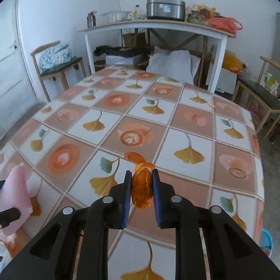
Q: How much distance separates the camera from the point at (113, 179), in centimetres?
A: Roughly 18.5 cm.
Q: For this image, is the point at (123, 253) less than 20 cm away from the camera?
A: yes
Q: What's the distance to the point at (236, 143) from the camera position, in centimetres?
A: Close to 22.9 cm.
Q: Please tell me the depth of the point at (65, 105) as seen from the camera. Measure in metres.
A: The camera is 0.330 m from the point at (65, 105).
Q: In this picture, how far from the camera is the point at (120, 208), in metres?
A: About 0.071 m.
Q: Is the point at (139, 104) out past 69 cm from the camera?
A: no
